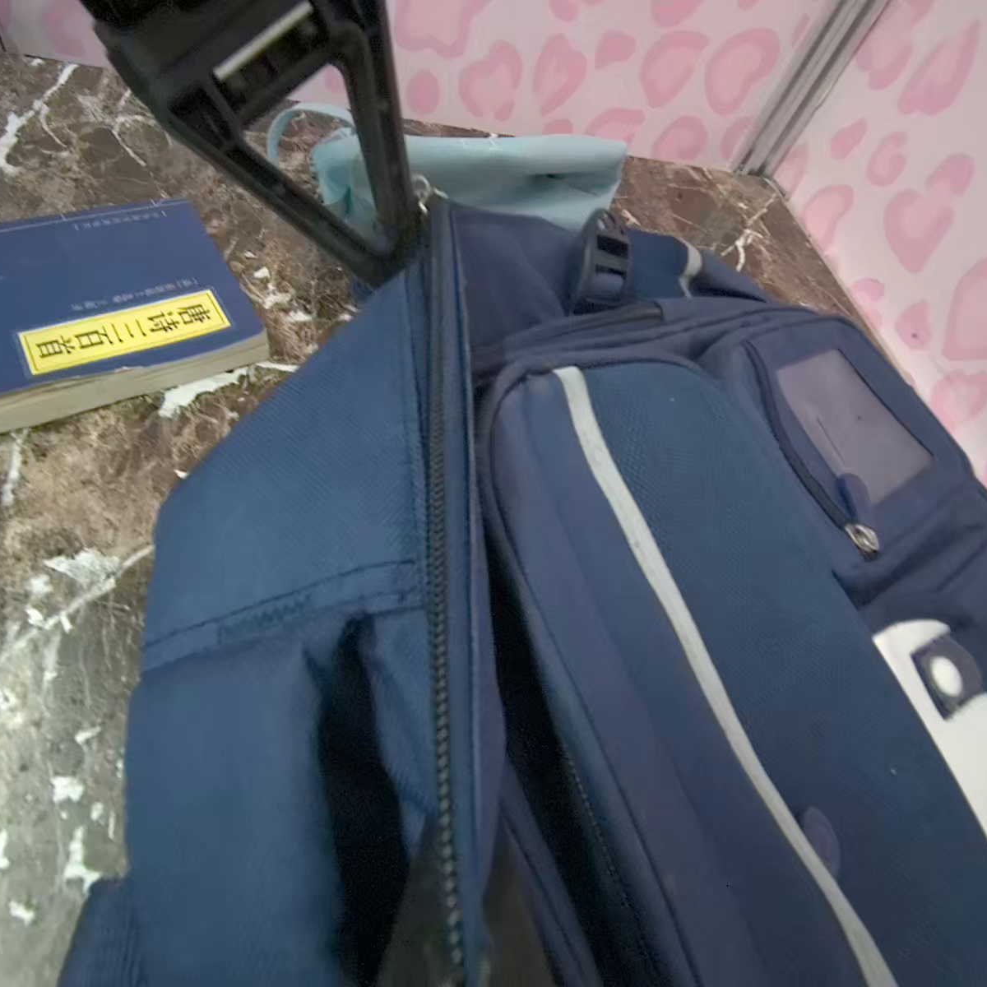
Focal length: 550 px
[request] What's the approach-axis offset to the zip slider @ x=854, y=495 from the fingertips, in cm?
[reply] 17.1 cm
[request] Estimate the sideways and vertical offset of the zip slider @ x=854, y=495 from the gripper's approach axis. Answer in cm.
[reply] right by 19.1 cm; down by 3.1 cm
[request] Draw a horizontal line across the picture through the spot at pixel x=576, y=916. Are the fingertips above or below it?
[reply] above
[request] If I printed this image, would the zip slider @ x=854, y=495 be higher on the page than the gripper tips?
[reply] yes
